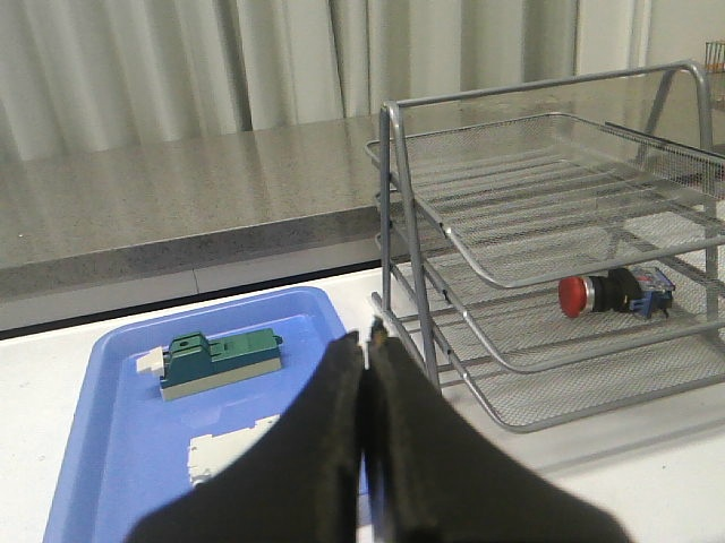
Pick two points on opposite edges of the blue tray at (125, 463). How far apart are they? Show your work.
True size ≈ 32.0 cm
Edge pixels: (57, 488), (295, 287)
Apparent size = √((295 - 57)² + (488 - 287)²) = 312 px
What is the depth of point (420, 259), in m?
0.473
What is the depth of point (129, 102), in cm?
125.7
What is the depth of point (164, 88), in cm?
122.6
